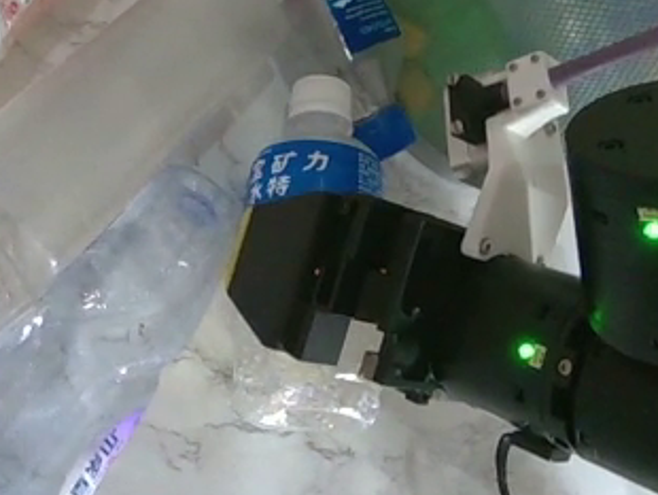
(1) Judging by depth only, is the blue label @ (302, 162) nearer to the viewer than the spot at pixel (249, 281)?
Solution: No.
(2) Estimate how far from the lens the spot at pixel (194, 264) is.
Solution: Roughly 372 mm from the viewpoint.
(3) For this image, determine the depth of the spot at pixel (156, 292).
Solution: I'd say 360 mm.
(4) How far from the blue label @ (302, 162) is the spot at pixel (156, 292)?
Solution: Around 85 mm.
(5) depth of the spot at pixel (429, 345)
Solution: I'd say 302 mm.
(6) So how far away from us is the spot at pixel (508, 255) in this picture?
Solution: It's about 308 mm away.
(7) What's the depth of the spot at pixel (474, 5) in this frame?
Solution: Depth: 413 mm.
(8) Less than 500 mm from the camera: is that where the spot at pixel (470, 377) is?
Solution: Yes.
